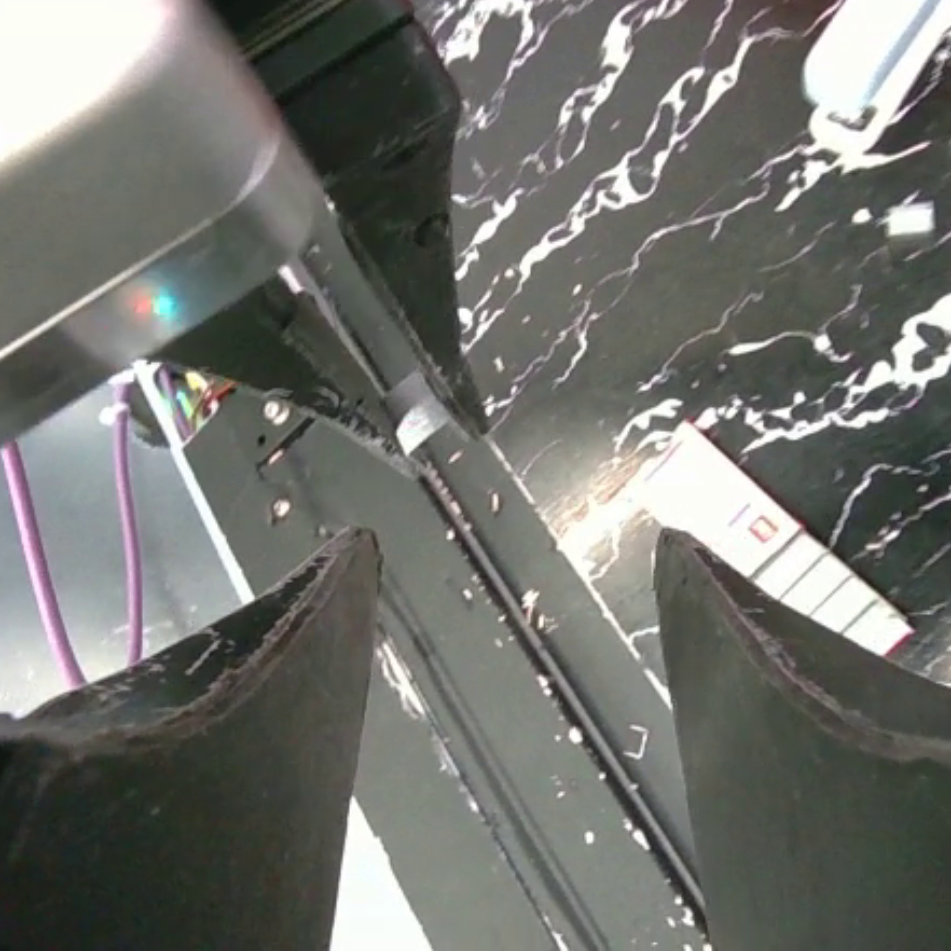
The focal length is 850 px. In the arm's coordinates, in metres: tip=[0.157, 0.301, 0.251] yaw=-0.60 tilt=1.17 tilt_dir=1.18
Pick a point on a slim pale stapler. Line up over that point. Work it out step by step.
Slim pale stapler: at (900, 14)
Going straight down, the gripper lands at: (772, 610)
Gap right in the picture ≈ 0.077 m
Gap up in the picture ≈ 0.221 m
Picture right, in the arm's axes = (cos(yaw), sin(yaw)) = (cos(-0.60), sin(-0.60)) = (0.825, -0.565)
Picture up, in the arm's axes = (-sin(yaw), cos(yaw)) = (0.565, 0.825)
Move = gap right × picture right + gap up × picture up = 0.077 × (0.825, -0.565) + 0.221 × (0.565, 0.825) = (0.188, 0.139) m
Target = tip + move = (0.157, 0.301) + (0.188, 0.139) = (0.345, 0.440) m
Length of the move = √(0.188² + 0.139²) = 0.234 m
Already lined up (within 0.02 m)? 0.234 ≥ 0.02, so no
